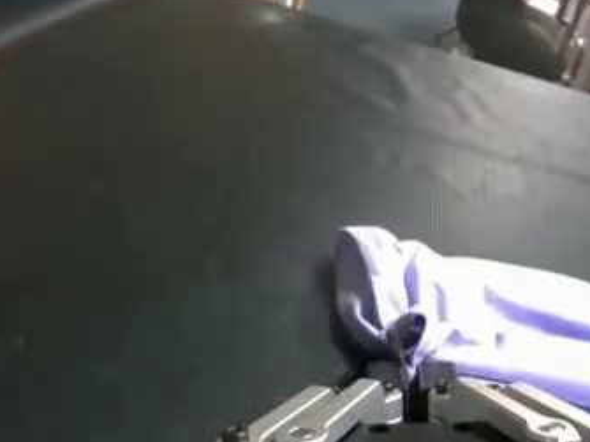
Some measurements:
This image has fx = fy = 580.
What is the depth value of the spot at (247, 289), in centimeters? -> ~30.3 cm.
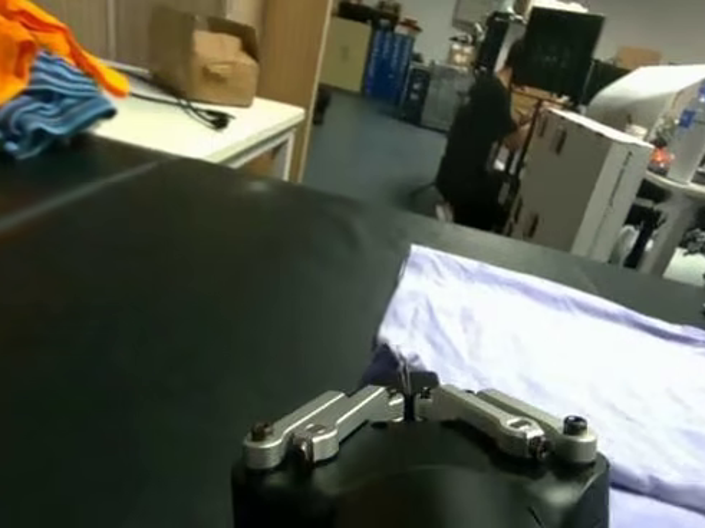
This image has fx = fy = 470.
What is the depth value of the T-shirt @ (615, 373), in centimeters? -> ~32.6 cm.
